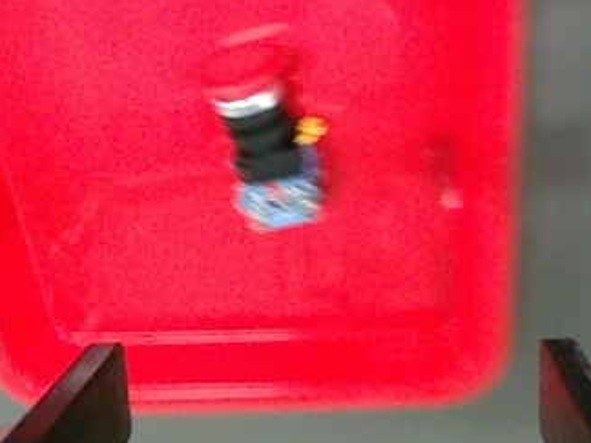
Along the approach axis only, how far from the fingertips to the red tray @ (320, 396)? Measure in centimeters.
20.0 cm.
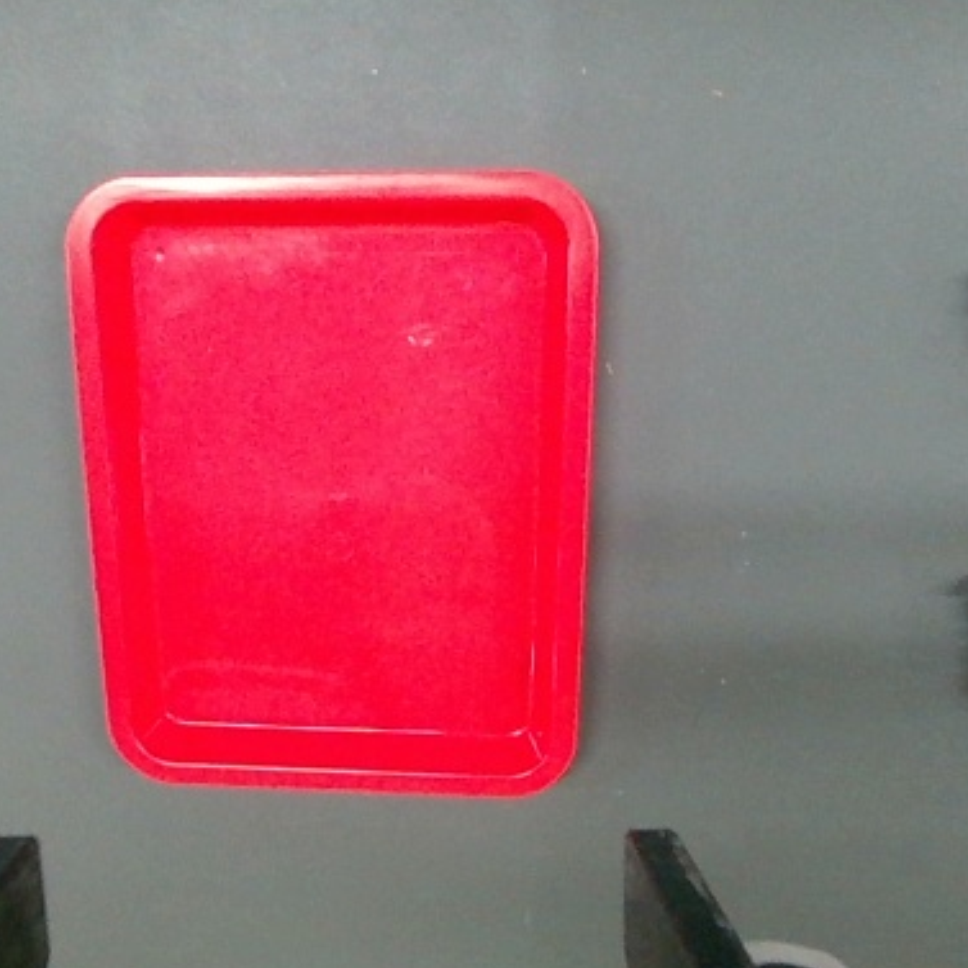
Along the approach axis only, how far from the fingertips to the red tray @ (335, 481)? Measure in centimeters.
39.1 cm.
